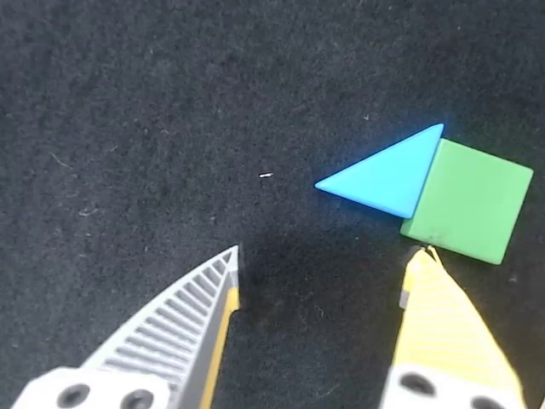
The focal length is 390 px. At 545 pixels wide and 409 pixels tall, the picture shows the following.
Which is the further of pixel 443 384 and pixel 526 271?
pixel 526 271

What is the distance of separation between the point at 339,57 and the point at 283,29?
0.83 inches

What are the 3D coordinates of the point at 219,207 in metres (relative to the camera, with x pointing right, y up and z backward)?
(-0.015, -0.003, -0.134)

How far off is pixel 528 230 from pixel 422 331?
0.079 meters

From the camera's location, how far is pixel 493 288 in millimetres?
142

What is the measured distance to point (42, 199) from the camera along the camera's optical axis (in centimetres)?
13.1

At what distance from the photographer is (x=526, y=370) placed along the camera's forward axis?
0.146 metres

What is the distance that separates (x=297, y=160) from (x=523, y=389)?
0.402ft

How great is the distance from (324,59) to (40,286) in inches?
4.89

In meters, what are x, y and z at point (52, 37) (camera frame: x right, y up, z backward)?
(-0.069, 0.053, -0.127)

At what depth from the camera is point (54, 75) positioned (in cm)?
12.8

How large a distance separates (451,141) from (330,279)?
0.213 feet

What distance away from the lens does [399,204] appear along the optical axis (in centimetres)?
12.9

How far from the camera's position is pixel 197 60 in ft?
0.428

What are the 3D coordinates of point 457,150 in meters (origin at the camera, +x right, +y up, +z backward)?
(0.064, 0.016, -0.128)

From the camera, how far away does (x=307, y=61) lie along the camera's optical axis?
132 mm

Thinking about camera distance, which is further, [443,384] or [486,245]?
[486,245]

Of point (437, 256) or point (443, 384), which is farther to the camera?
point (437, 256)

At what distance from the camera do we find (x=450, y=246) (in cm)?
13.1

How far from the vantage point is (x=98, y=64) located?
0.129 metres

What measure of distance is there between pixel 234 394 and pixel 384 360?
5.6 centimetres
